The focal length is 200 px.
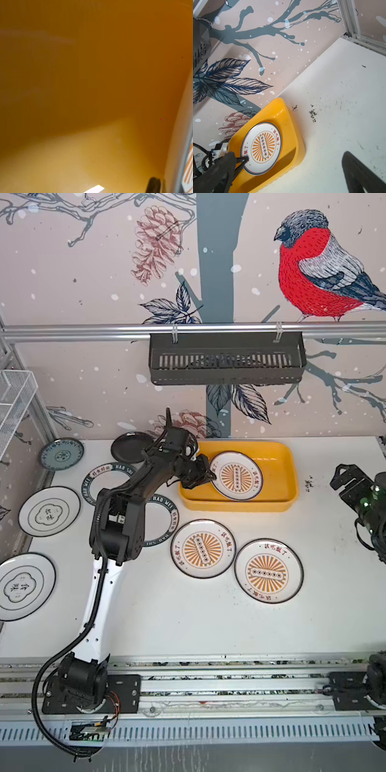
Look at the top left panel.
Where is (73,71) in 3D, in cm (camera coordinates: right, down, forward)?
(-1.0, -1.2, 10.5)

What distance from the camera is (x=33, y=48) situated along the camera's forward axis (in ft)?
0.31

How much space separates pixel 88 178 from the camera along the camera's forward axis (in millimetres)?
122

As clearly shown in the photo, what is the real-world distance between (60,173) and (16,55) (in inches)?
2.21

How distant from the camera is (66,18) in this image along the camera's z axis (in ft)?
0.32

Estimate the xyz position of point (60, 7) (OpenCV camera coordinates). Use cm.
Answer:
(-1.5, -3.7, 9.5)

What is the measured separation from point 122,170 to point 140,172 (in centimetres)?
1.7

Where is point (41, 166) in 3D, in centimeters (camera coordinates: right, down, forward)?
(-2.2, 2.9, 10.9)

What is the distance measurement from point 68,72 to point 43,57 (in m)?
0.01

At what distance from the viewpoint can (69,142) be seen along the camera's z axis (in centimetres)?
11.2

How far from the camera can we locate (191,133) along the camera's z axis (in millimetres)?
74

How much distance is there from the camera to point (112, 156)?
0.417 ft

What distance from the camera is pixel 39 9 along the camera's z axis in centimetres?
9.1

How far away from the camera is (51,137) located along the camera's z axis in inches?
4.24

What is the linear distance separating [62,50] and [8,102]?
2.8 centimetres

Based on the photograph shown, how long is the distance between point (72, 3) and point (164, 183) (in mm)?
83

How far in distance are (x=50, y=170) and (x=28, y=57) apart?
0.166 ft

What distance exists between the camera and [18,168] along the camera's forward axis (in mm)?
104
